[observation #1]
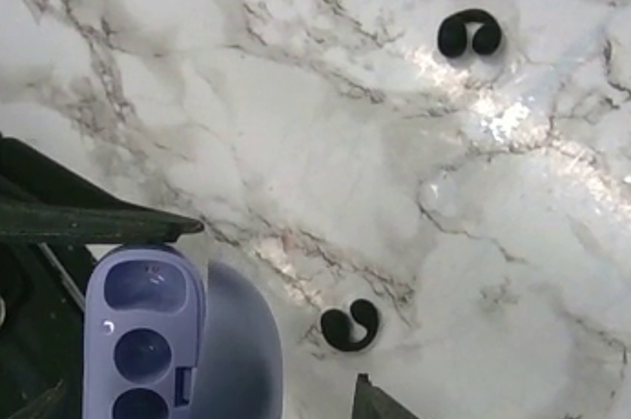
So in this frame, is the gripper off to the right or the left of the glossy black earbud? left
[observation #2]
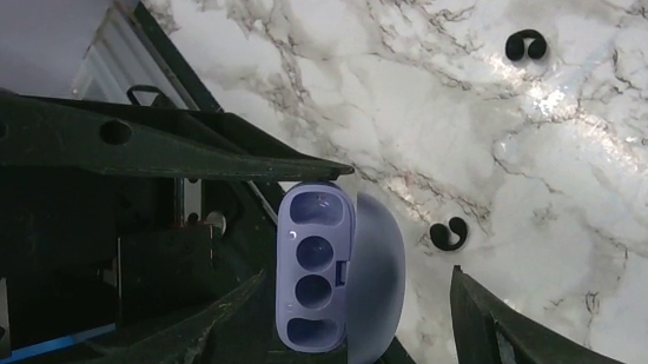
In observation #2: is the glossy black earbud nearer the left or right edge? right
